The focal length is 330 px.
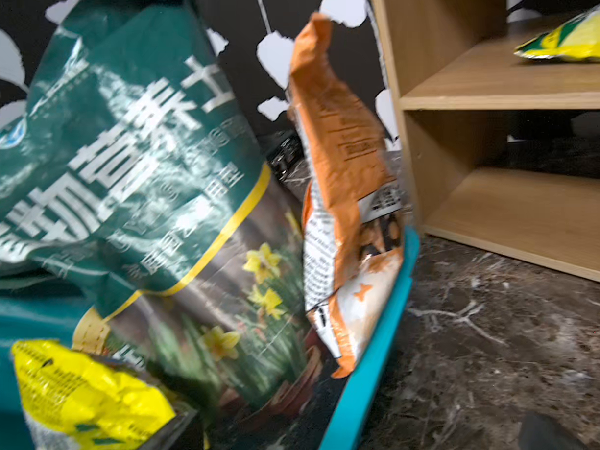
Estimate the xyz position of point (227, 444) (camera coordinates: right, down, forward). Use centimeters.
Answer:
(-3.8, 11.4, 18.7)

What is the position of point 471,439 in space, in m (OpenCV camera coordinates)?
(0.127, 0.149, 0.219)

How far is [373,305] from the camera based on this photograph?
0.201 meters

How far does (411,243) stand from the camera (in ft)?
0.806

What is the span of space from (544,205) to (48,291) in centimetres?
44.9

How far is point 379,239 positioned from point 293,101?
0.321 feet

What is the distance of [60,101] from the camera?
205mm

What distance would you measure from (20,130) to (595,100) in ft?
1.113

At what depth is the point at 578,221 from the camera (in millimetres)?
308

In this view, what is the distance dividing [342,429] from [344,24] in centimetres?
63.0

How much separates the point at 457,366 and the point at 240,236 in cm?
21.2

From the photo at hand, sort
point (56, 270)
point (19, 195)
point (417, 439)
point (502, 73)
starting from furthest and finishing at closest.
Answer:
point (502, 73)
point (417, 439)
point (19, 195)
point (56, 270)

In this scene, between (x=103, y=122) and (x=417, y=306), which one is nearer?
(x=103, y=122)

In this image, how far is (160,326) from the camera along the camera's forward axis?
0.174m

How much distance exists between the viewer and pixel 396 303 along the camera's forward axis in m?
0.212

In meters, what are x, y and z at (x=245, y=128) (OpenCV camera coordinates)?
(-0.033, -0.059, 0.229)

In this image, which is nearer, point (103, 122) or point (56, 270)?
point (56, 270)

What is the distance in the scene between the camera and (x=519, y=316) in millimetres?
275

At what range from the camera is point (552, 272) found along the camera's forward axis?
29.7 cm

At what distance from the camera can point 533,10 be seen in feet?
1.441

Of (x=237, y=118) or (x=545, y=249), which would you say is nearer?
(x=237, y=118)

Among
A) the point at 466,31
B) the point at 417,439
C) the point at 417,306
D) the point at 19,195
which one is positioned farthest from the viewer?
the point at 466,31

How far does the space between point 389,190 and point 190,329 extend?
0.474ft
